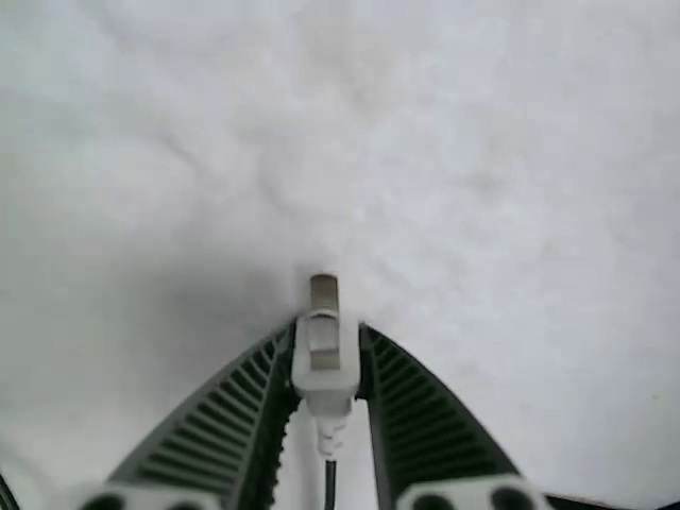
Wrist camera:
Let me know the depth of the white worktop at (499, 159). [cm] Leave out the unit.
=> 8.8
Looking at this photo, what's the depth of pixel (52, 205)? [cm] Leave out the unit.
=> 8.5
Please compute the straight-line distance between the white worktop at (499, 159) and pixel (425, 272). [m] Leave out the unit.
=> 0.029
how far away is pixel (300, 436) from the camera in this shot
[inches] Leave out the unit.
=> 5.6
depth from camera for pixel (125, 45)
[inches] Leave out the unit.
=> 2.7
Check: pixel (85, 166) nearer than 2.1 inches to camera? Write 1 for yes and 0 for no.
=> 0
